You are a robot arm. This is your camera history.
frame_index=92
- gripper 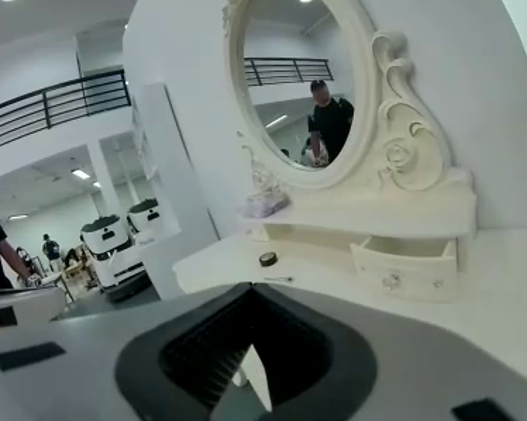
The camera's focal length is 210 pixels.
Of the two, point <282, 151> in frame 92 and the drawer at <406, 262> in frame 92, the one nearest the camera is the drawer at <406, 262> in frame 92.
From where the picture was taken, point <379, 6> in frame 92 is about 28 cm away.
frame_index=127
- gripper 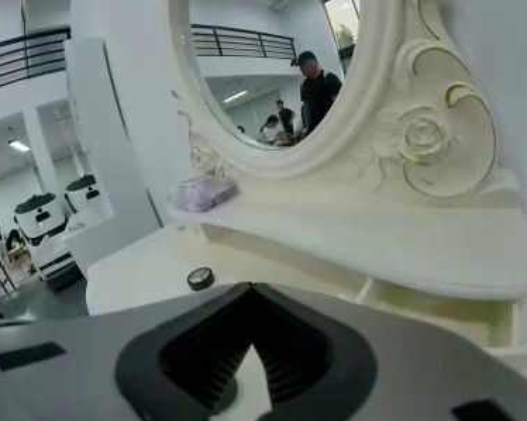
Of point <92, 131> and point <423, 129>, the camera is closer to point <423, 129>.
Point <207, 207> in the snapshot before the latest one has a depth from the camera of 159 cm.
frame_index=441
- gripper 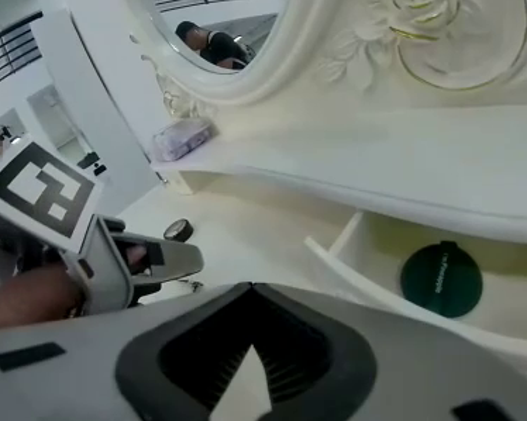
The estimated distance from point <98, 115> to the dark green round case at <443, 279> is 147 cm.
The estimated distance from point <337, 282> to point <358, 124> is 16 cm.
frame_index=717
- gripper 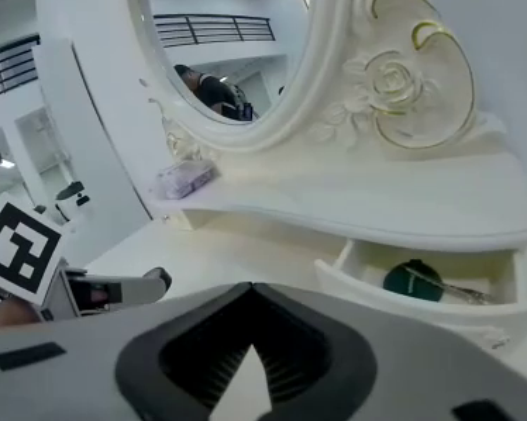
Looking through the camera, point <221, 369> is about 9 cm away.
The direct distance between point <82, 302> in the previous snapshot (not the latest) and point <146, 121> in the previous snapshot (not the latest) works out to 92 cm.
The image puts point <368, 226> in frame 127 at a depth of 26 cm.
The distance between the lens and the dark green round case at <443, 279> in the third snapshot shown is 11 cm.
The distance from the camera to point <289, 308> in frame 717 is 8 cm.
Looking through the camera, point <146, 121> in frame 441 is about 79 cm away.
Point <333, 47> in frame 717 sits 19 cm from the camera.
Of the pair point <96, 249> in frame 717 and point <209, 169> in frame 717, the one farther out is point <96, 249> in frame 717.
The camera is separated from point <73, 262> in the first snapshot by 395 cm.
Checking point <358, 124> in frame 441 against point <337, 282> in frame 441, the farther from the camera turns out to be point <358, 124> in frame 441.
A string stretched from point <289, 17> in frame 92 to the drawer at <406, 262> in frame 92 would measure 62 cm.
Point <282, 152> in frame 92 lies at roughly 70 cm from the camera.
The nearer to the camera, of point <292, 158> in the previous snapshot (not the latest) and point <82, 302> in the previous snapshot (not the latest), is point <82, 302> in the previous snapshot (not the latest).
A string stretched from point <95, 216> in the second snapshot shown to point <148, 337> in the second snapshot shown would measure 164 cm.
